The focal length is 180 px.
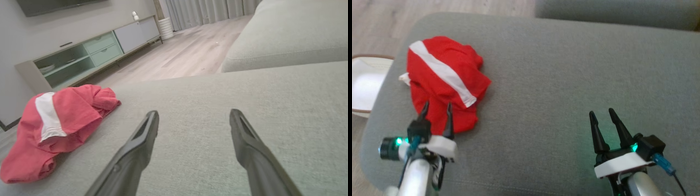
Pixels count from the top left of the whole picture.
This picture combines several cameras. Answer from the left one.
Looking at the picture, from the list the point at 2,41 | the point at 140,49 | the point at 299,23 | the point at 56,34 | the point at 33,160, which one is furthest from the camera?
the point at 140,49

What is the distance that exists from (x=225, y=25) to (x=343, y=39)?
278.1 cm

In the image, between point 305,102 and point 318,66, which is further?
point 318,66

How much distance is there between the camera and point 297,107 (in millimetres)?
212

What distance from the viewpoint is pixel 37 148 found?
0.985 ft

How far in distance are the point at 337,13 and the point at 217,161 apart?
75.6cm

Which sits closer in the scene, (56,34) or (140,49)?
(56,34)

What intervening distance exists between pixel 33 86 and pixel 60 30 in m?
0.75

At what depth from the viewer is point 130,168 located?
0.235 feet

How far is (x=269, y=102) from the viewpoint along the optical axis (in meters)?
0.24

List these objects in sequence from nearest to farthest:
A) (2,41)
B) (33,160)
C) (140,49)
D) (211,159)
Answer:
(211,159) < (33,160) < (2,41) < (140,49)

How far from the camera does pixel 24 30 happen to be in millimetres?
1909

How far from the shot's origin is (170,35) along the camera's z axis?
3473 mm

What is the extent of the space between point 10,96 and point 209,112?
2.24 m

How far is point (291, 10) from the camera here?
0.76 meters

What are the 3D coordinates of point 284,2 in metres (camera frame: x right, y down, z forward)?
(0.691, -0.605, 1.039)

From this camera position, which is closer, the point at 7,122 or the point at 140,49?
the point at 7,122

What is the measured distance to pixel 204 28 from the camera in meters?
3.29

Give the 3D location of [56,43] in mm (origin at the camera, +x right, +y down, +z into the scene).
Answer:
(-1350, -633, 2157)

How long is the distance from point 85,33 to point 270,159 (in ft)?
9.21

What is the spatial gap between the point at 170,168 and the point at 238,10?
3.76m

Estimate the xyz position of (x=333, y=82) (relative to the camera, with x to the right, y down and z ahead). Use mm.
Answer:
(235, -24, 235)

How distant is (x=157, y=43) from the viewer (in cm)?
339.0
